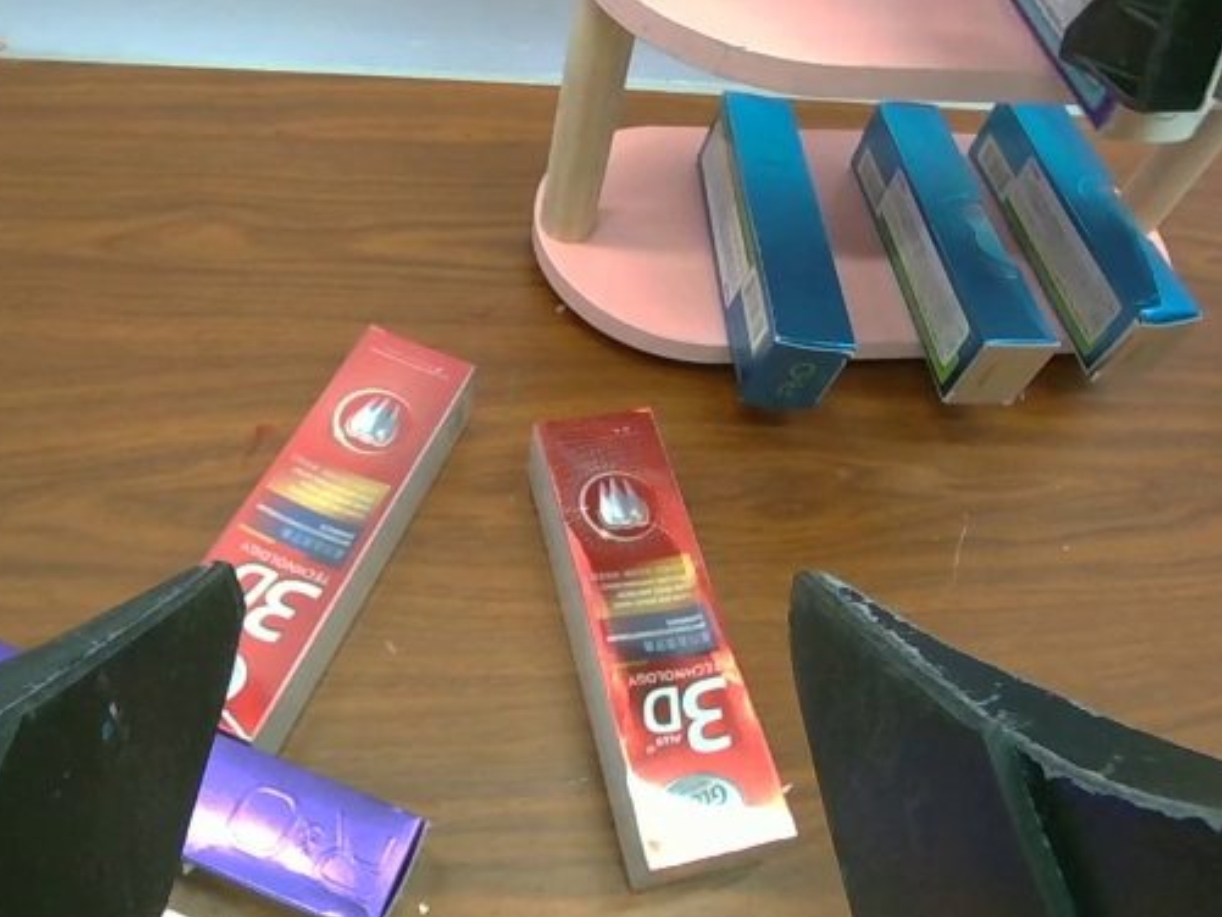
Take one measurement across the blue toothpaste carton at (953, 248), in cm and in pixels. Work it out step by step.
Physical span ≈ 5.4 cm
Opposite edges: (897, 275), (994, 230)
Apparent span = √((994 - 897)² + (275 - 230)²) = 107 px
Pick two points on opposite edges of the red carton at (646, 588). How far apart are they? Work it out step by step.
Physical span ≈ 19.4 cm
Opposite edges: (603, 415), (715, 867)
Apparent span = √((715 - 603)² + (867 - 415)²) = 466 px
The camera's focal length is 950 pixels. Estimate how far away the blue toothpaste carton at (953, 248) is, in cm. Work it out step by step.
Depth = focal length · physical span / apparent span = 950 · 5.4 / 107 = 47.9 cm
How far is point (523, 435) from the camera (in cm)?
47.6
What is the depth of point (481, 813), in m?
0.37
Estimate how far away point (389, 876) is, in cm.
30.9
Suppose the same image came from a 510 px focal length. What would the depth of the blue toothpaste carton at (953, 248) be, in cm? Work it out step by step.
Depth = focal length · physical span / apparent span = 510 · 5.4 / 107 = 25.7 cm
